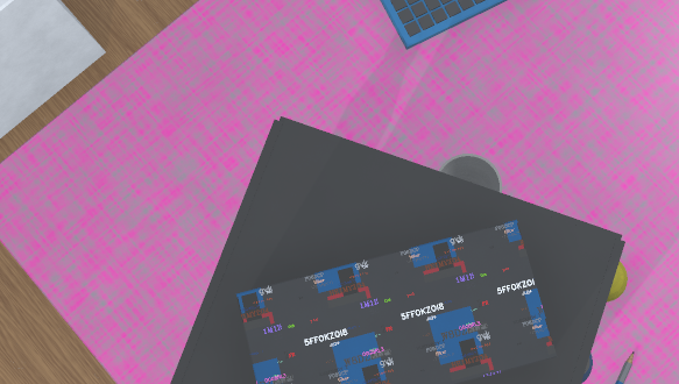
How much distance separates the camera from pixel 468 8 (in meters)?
1.20

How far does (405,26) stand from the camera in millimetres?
1202

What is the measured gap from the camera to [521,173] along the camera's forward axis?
3.862 feet

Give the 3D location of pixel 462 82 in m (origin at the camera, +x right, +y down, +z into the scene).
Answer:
(0.156, -0.139, 1.202)

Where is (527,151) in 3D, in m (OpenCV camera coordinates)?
(0.233, -0.050, 1.182)

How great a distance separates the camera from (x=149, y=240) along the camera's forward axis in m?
1.19

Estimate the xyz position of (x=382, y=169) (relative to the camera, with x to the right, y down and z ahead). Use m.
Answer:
(0.028, -0.015, 0.614)

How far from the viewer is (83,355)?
82.84 inches

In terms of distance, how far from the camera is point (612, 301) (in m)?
1.14

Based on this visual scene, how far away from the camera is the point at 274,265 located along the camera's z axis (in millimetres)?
608

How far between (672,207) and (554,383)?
2.113ft

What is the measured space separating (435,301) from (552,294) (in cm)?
8.3

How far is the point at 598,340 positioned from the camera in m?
1.14

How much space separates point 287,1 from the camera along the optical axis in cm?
123.6
